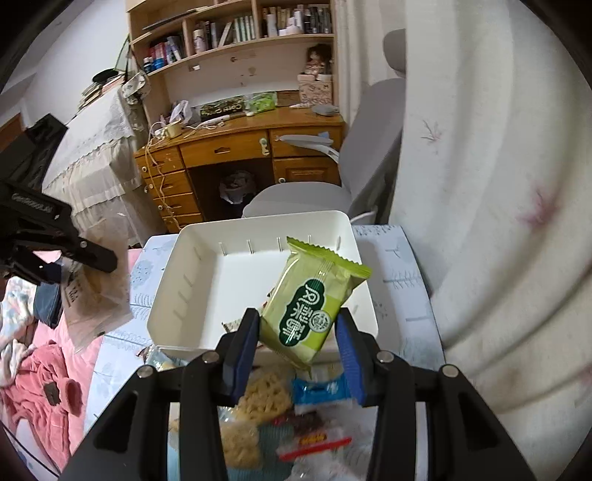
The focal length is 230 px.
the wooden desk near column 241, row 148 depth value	99.9 cm
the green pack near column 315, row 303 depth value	11.2 cm
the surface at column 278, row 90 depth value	119.0 cm
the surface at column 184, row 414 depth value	4.8 cm
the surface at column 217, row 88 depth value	115.3 cm
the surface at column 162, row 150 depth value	98.0 cm
